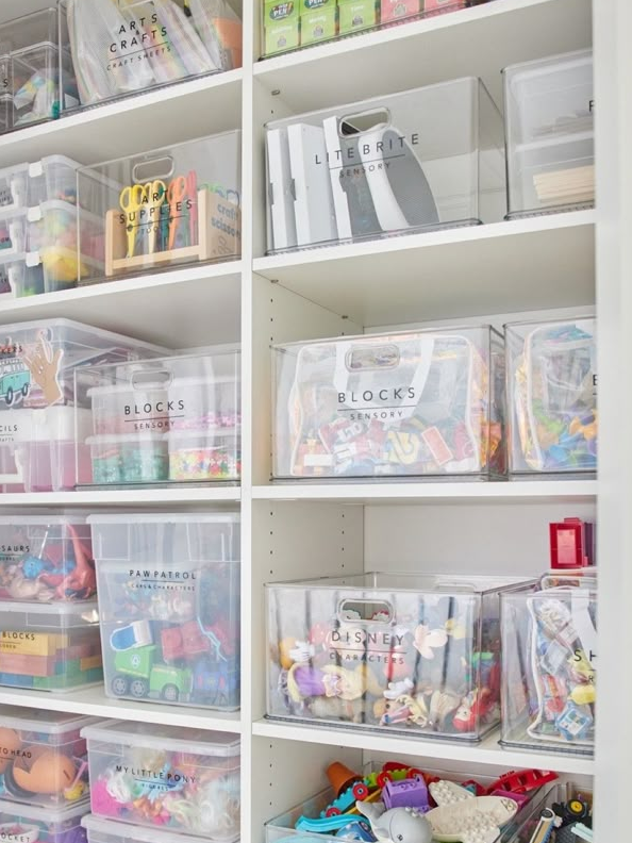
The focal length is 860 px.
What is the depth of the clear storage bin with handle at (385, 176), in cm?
125.3
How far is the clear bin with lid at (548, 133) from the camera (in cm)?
114.5
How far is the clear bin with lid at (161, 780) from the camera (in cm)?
147.5
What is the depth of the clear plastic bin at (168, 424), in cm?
146.8
